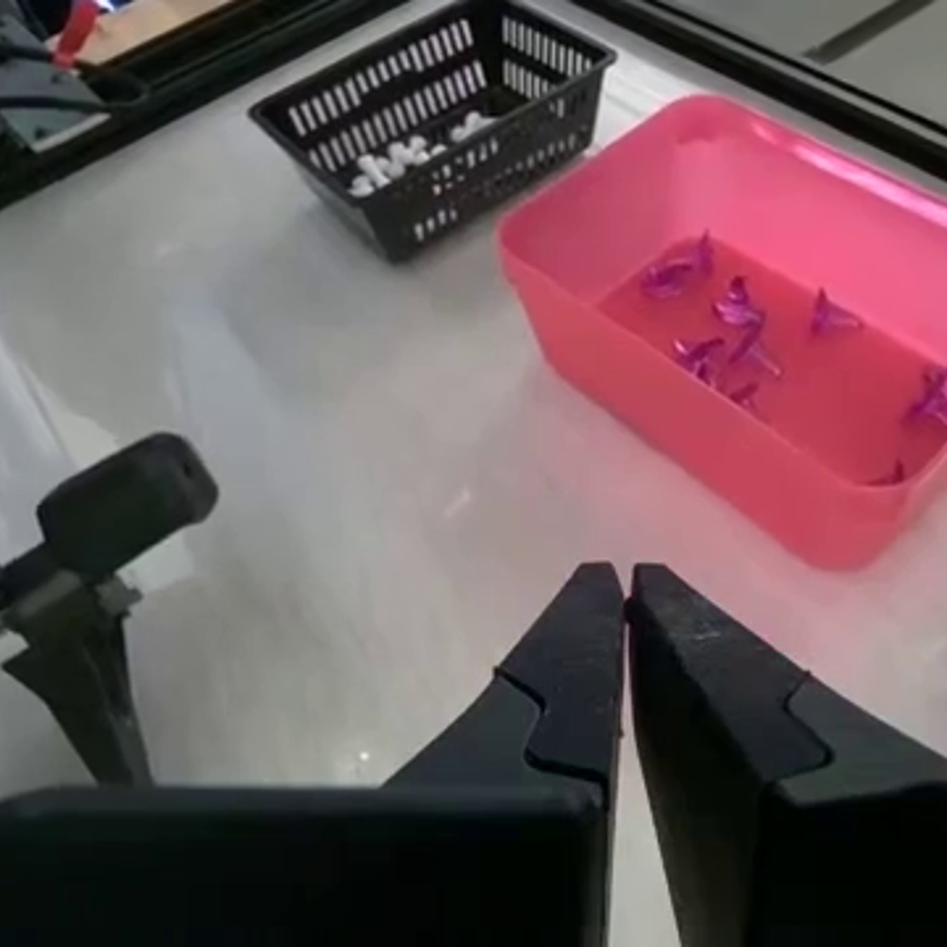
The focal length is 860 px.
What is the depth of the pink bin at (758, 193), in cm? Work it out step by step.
True span ≈ 13.4 cm
Edge pixels: (659, 446), (870, 170)
Span in pixels = sqrt((870 - 659)^2 + (446 - 170)^2) = 347 px
Distance = focal length * true span / span in pixels = 860 * 13.4 / 347 = 33.2 cm
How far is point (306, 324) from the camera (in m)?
0.41
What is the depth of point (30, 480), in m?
0.37
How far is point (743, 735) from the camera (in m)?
0.07
